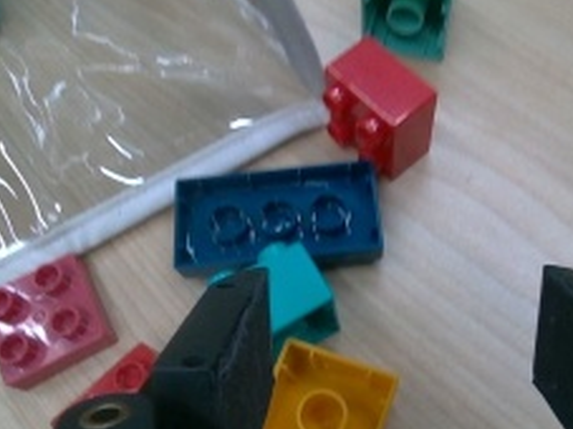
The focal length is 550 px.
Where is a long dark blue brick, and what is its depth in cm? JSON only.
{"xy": [278, 218], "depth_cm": 17.6}
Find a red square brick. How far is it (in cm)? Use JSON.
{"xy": [382, 104], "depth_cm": 16.3}
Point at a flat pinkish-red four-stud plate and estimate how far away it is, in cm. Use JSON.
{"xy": [46, 316], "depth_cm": 16.5}
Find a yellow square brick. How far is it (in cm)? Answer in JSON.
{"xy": [329, 415], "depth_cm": 14.3}
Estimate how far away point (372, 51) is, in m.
0.17
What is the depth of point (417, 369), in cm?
16.6
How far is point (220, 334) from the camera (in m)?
0.08
